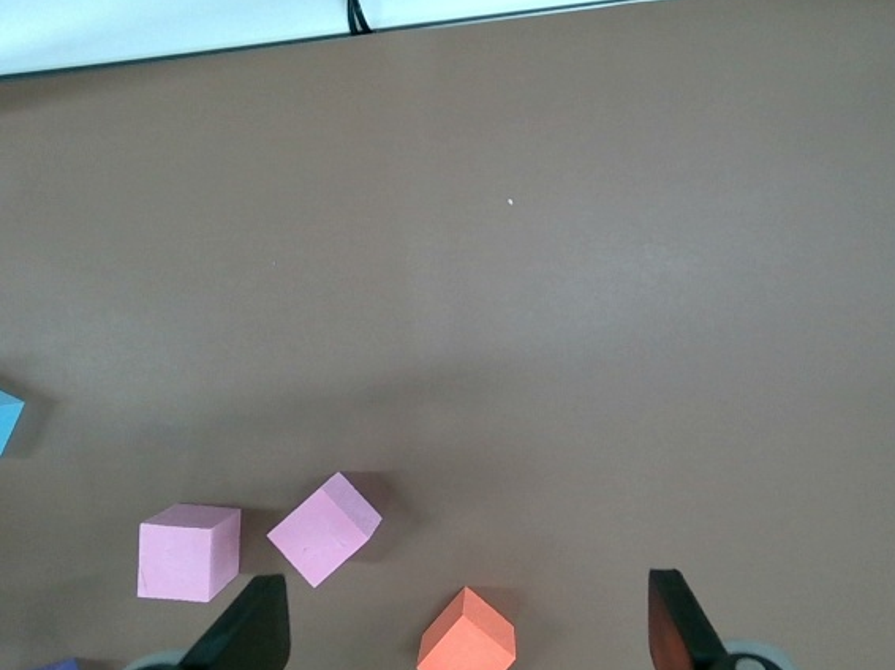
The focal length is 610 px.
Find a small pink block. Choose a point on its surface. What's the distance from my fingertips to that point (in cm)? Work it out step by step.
Where the fingertips would meet: pixel (469, 582), depth: about 16.4 cm
Small pink block: pixel (192, 539), depth: about 50.3 cm
Forward = object depth - fingertip depth = 50.3 - 16.4 = 33.9 cm
Right of the fingertips: about -25.2 cm
Down from the fingertips: about 9.0 cm
Straight-line distance = sqrt(forward^2 + right^2 + down^2) = sqrt(33.9^2 + (-25.2)^2 + 9.0^2) = 43.2 cm
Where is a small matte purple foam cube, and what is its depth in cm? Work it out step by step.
Location: (336, 522)
Edge pixels: (290, 562), (362, 497)
Size in pixels = sqrt((362 - 290)^2 + (562 - 497)^2) = 97 px
Physical size: about 7.8 cm
Depth = focal length * physical size / size in pixels = 610 * 7.8 / 97 = 49.1 cm
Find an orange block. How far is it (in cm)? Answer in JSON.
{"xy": [468, 645], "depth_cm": 50.7}
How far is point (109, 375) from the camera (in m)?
0.556
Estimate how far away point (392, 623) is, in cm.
56.8
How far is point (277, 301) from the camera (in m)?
0.552
